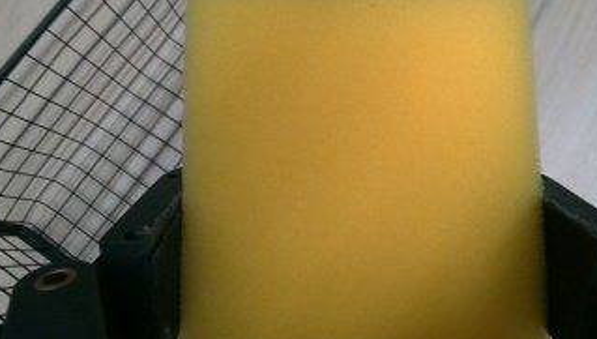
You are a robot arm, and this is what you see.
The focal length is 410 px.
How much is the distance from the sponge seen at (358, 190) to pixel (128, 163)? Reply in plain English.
~196 mm

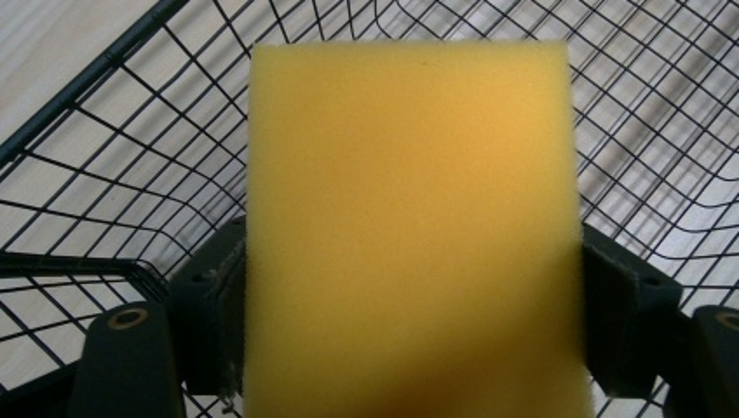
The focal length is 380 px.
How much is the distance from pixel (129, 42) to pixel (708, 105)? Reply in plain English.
~200 mm

